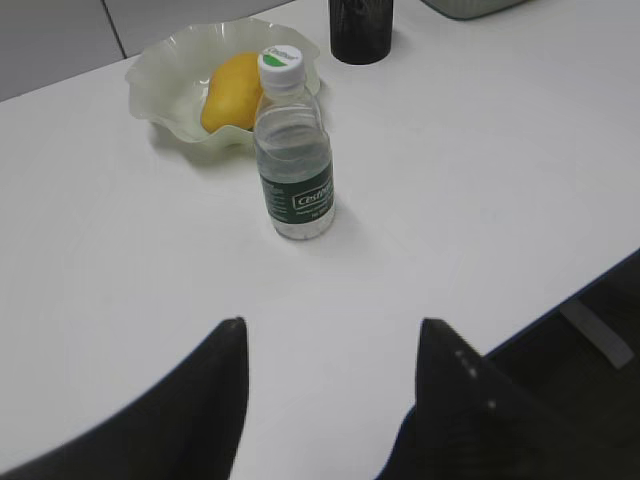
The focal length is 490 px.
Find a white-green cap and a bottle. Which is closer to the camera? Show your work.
White-green cap: pixel (281, 64), depth: about 31.9 cm
Bottle: pixel (292, 139), depth: about 35.4 cm
Comparison: 31.9 < 35.4
Closer: white-green cap
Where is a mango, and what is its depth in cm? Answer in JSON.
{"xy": [234, 94], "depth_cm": 50.5}
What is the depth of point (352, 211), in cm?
45.4
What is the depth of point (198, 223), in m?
0.46
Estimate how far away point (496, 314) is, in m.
0.38
